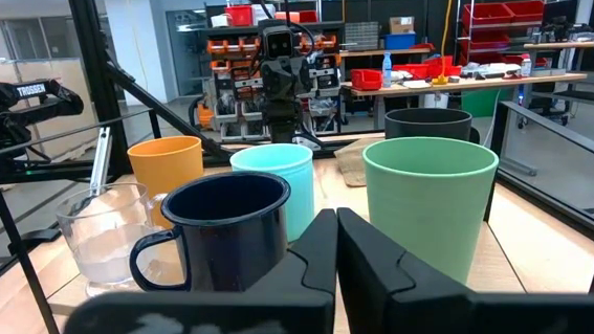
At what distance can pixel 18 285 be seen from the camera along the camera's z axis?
0.400 m

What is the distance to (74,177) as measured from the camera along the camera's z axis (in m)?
0.752

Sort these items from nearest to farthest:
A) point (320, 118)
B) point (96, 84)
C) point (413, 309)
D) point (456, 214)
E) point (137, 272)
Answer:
point (413, 309) < point (456, 214) < point (137, 272) < point (96, 84) < point (320, 118)

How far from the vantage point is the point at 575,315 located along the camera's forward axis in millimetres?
34

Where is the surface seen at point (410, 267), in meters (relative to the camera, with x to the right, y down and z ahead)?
(0.022, 0.020, 0.066)

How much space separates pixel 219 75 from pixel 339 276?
2434 mm

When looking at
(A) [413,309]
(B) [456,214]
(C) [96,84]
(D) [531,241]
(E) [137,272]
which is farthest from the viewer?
(C) [96,84]

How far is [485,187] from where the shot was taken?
0.672 ft

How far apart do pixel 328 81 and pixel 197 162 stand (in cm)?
198.1

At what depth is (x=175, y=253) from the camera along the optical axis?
0.366 meters

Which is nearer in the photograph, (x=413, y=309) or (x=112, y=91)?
(x=413, y=309)

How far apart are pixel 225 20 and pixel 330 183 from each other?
6.460 feet

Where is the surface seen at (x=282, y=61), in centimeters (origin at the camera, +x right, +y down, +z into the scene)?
(-2.5, -17.8, 57.2)

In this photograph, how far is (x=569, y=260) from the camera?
1.242ft

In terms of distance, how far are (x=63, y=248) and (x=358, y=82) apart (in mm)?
2145

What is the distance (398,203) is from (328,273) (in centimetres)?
16.2

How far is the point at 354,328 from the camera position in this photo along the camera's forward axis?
3.22 inches

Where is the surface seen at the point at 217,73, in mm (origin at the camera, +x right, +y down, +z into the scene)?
(-554, -649, 2363)

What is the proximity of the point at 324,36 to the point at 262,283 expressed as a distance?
239.9 centimetres

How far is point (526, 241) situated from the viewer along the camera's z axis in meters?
0.419

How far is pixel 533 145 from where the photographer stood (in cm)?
328.8

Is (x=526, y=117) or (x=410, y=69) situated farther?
(x=410, y=69)

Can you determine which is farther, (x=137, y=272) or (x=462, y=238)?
(x=137, y=272)
